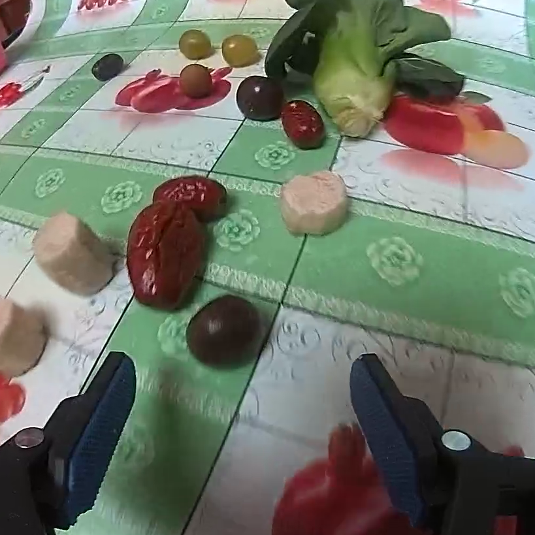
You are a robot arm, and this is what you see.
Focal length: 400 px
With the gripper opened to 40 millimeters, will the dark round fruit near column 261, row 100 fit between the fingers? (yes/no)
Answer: Yes
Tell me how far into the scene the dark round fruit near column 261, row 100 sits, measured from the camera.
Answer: 8.3 inches
